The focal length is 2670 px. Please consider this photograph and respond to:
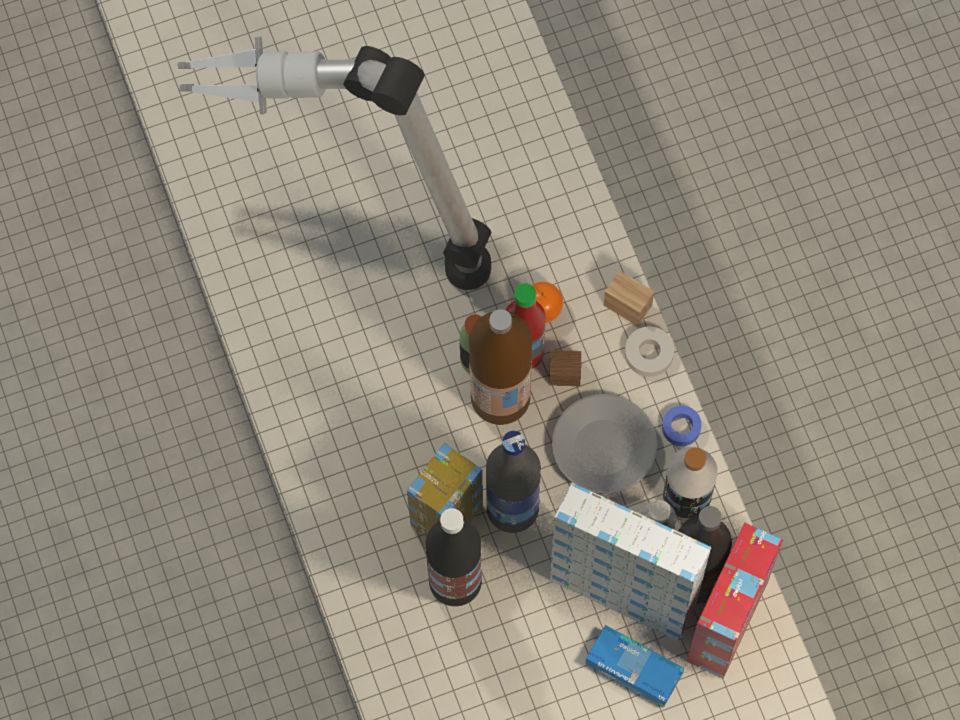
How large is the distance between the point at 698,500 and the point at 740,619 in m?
0.238

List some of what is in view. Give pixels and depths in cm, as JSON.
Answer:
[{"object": "box", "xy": [627, 561], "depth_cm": 354.5}]

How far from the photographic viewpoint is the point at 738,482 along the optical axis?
4.526 meters

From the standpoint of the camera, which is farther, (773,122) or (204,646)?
(773,122)

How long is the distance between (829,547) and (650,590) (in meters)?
0.939

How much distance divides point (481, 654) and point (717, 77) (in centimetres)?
143.9

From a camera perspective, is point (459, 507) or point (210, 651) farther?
point (210, 651)

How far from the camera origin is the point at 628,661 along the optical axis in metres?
3.735

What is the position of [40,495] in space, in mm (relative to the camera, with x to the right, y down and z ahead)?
(-746, 230, 4527)

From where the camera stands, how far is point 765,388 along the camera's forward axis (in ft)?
15.042

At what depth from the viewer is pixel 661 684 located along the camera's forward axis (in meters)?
3.723

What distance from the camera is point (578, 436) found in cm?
388.2

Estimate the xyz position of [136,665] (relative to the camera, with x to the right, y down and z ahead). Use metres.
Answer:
(-0.570, 0.507, 4.423)

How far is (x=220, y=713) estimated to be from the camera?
14.416ft

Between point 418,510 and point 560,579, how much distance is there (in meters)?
0.228

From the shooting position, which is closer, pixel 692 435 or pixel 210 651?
pixel 692 435

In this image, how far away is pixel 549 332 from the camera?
3.943 meters

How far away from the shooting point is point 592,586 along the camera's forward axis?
3734 mm
